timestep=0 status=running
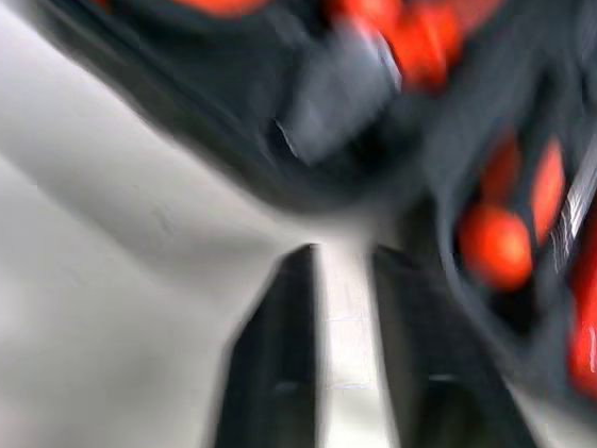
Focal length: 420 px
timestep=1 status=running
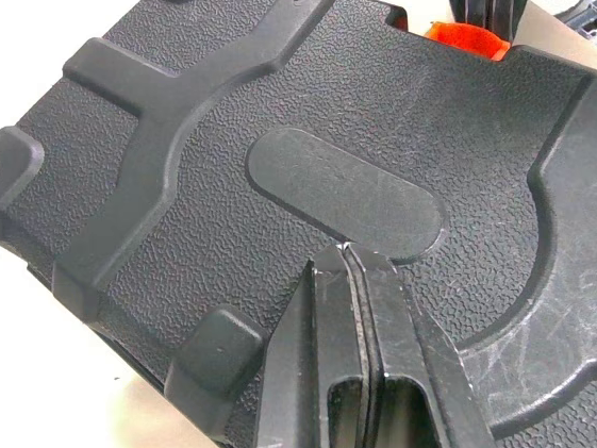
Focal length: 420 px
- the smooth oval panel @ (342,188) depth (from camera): 11 cm
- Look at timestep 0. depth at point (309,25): 13 cm
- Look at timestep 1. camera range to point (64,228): 12 cm
